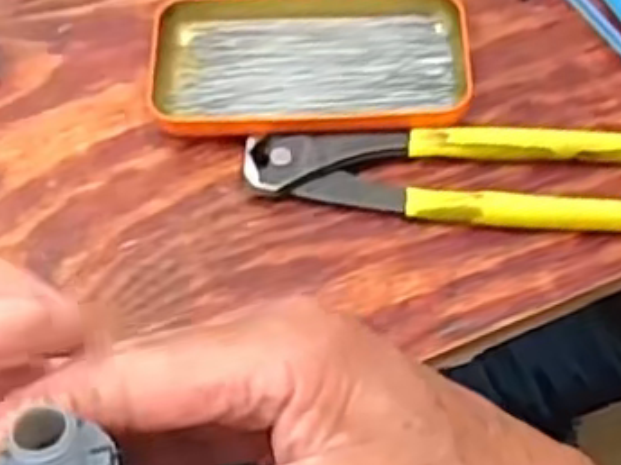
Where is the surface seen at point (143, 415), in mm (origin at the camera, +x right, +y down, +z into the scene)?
(-38, 42, 236)

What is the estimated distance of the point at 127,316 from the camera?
43.8cm

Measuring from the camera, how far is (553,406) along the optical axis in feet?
3.31

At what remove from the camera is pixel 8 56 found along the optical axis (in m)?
0.52

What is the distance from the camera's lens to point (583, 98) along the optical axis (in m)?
0.49

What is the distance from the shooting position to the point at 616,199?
45.4 cm

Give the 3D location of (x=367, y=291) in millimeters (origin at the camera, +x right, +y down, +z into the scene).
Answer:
(24, 25, 439)

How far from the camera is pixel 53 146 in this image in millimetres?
491

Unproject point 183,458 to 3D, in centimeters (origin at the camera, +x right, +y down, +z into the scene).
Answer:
(-3.6, 6.5, 29.6)

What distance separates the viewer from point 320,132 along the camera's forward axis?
46.8 cm

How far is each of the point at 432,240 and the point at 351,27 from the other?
0.411 ft

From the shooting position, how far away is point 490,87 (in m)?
0.50

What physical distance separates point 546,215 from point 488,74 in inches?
3.67

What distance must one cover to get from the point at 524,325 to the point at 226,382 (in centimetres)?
22.2

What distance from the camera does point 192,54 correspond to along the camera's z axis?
0.51 metres

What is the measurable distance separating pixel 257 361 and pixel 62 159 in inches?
10.75

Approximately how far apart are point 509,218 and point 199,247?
0.13 m
